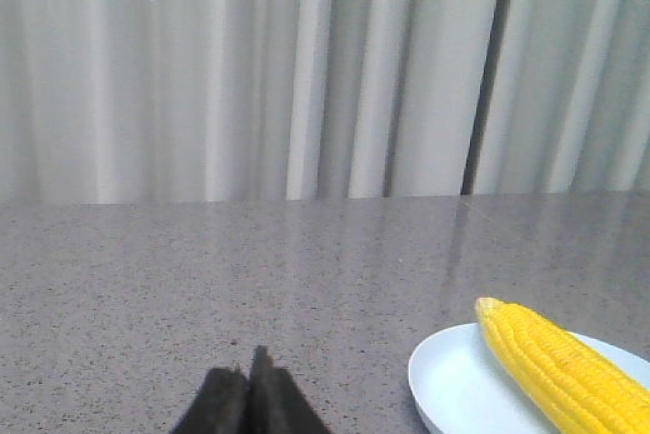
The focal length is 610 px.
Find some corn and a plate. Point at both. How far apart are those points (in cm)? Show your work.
Corn: at (574, 387), depth ≈ 35.8 cm
Plate: at (474, 419), depth ≈ 38.6 cm
Offset across the image ≈ 5.4 cm
Depth offset = 38.6 - 35.8 = 2.8 cm
Total distance = √(offset across the image² + depth offset²) = √(5.4² + 2.8²) = 6.1 cm
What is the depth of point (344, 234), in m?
0.682
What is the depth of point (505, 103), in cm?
80.0
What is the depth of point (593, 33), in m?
0.775
